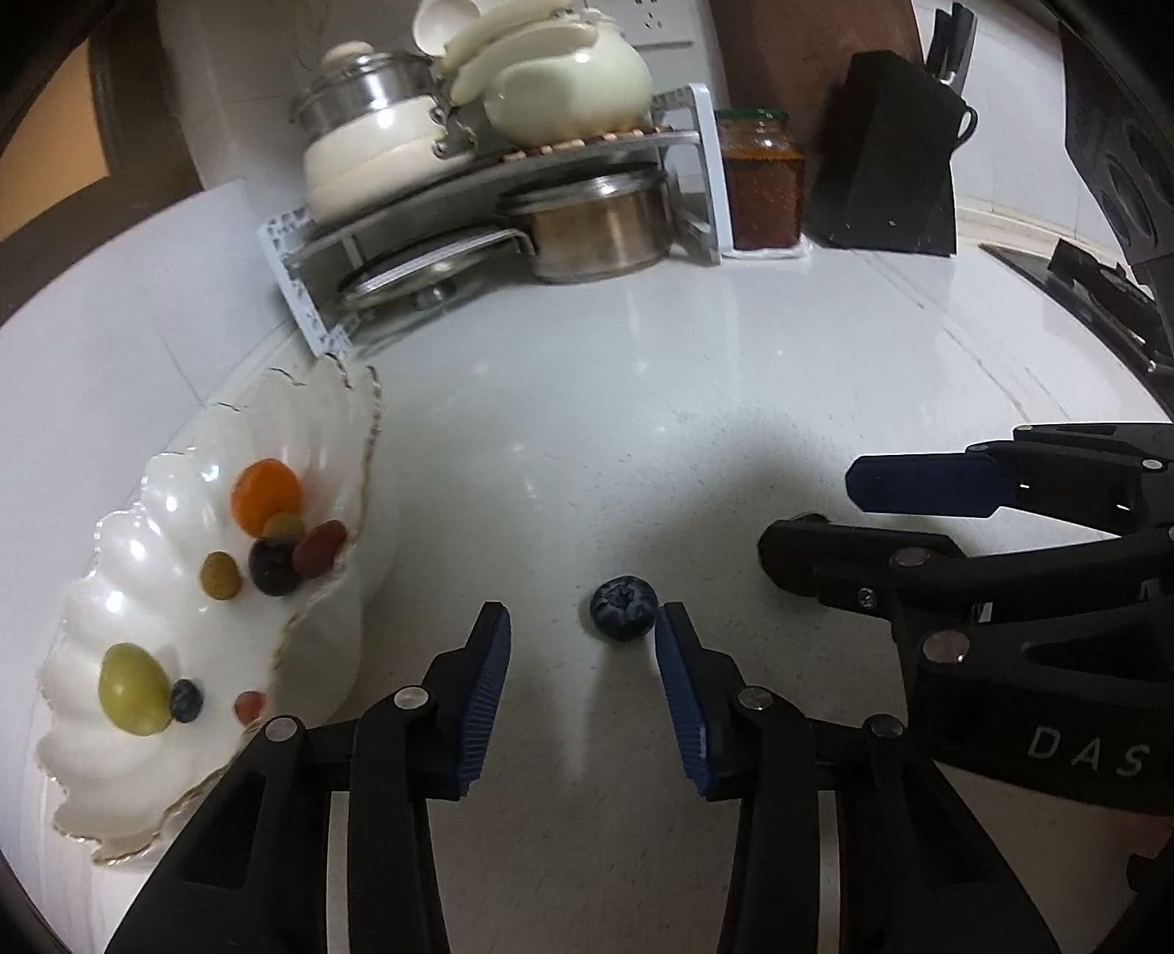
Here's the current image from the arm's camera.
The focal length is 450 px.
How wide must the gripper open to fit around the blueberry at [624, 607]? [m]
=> approximately 0.022 m
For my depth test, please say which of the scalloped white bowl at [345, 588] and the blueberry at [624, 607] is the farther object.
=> the blueberry
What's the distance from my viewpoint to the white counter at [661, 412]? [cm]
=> approximately 22.3 cm
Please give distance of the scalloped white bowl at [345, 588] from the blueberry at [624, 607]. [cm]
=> approximately 8.4 cm
